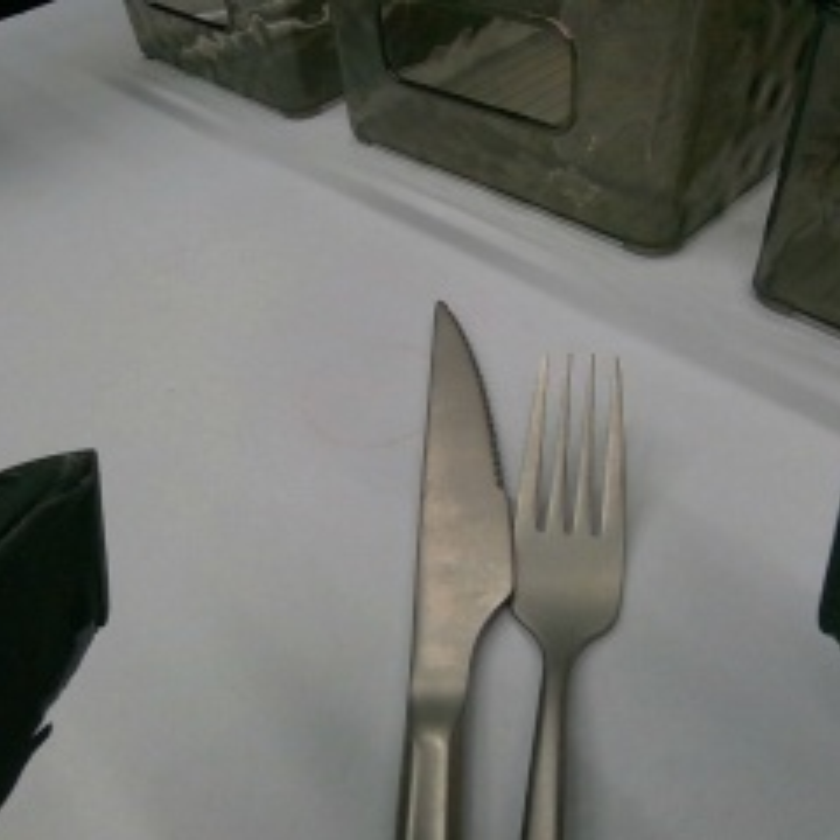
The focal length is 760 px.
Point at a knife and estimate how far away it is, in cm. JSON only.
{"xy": [463, 551], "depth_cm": 16.5}
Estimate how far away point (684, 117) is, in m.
0.197
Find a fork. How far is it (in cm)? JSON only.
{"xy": [568, 551], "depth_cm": 16.2}
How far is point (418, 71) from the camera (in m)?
0.259
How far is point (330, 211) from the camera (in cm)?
27.0
